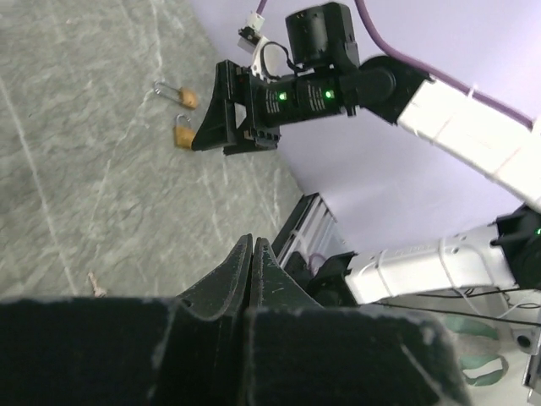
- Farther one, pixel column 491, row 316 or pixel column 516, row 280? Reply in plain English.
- Checking pixel column 491, row 316 against pixel column 516, row 280, the farther from the camera turns out to be pixel column 491, row 316.
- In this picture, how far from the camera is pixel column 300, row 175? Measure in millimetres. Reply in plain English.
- Pixel column 300, row 175 lies at roughly 771 millimetres from the camera.
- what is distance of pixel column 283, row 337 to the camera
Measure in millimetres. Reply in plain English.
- The picture puts pixel column 283, row 337 at a depth of 32 millimetres.
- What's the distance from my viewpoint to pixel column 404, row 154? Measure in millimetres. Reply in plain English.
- The z-distance from the camera to pixel column 404, row 154 is 662 millimetres.
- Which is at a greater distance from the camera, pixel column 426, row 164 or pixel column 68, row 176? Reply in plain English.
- Of pixel column 426, row 164 and pixel column 68, row 176, the camera is farther from pixel column 426, row 164.
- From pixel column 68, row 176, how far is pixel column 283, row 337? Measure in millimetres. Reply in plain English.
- From pixel column 68, row 176 to pixel column 283, row 337 it is 399 millimetres.
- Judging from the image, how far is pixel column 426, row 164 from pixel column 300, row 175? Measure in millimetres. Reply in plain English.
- In the real scene, pixel column 426, row 164 and pixel column 300, row 175 are separated by 267 millimetres, point to point.
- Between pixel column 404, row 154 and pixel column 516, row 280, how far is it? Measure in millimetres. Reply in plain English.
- Measured point to point, pixel column 516, row 280 and pixel column 404, row 154 are 359 millimetres apart.
